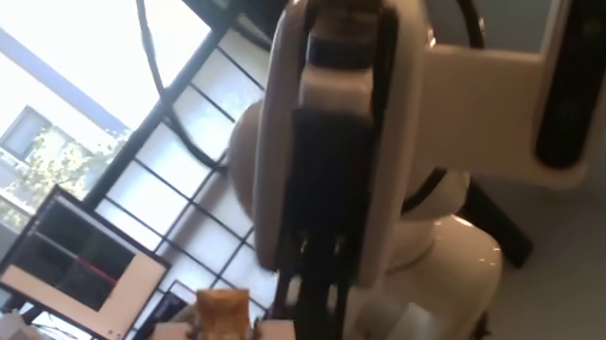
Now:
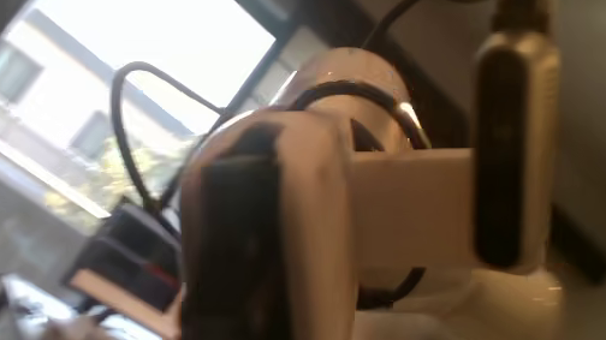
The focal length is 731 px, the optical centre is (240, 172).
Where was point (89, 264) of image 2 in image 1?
[18, 261]
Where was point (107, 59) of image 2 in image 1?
[38, 51]
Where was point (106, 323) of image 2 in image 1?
[36, 322]
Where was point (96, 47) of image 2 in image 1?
[28, 40]
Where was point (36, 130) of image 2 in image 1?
out of view
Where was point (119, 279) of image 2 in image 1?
[51, 277]
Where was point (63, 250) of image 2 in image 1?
out of view
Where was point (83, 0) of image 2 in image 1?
out of view
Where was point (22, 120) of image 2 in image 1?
out of view
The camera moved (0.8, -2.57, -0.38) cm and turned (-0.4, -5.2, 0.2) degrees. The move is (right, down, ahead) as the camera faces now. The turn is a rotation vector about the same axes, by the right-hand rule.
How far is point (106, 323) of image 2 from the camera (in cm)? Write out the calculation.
Same point in image 1: (36, 322)
Lens distortion: small
Without the rotation = (36, 322) rotated by (0.4, 5.2, -0.2) degrees = (107, 314)
Shift in y = 314 − 323 = -9 px, too small to triangulate
Depth ≈ 226.4 cm
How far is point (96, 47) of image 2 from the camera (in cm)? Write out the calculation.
Same point in image 1: (28, 40)
Lens distortion: small
Without the rotation = (28, 40) rotated by (0.4, 5.2, -0.2) degrees = (98, 38)
Shift in y = 38 − 47 = -9 px, too small to triangulate
Depth ≈ 257.8 cm
